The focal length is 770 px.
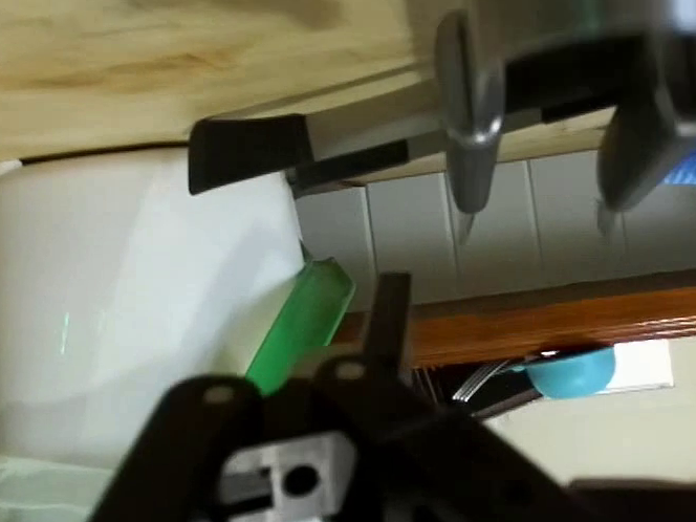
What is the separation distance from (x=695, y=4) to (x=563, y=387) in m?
0.48

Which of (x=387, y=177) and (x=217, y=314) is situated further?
(x=387, y=177)

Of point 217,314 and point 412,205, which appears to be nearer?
point 217,314

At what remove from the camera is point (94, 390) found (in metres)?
0.35

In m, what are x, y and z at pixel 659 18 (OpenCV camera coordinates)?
(0.052, -0.041, 0.122)

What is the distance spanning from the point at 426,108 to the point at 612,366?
1.206 ft

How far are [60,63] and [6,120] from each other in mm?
80

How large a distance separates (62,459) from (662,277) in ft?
1.72

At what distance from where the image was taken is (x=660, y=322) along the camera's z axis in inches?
21.61

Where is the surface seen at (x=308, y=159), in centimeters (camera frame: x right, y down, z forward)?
(-1.5, -4.1, 31.0)

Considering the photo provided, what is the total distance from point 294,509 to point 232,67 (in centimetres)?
16.7

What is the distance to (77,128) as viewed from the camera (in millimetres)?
320

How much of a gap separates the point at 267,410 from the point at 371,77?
19.0cm

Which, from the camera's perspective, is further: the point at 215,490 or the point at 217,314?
the point at 217,314

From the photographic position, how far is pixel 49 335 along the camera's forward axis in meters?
0.35

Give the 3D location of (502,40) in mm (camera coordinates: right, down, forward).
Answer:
(28, -41, 137)

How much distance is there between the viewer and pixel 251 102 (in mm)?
307

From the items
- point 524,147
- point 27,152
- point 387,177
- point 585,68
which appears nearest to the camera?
point 585,68

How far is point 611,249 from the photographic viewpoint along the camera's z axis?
2.374 feet

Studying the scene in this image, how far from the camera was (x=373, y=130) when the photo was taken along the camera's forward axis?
0.29m

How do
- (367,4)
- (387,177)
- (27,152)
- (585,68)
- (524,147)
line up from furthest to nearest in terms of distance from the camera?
1. (387,177)
2. (524,147)
3. (27,152)
4. (585,68)
5. (367,4)

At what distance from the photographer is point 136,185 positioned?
14.43 inches

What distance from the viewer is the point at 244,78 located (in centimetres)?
26.6
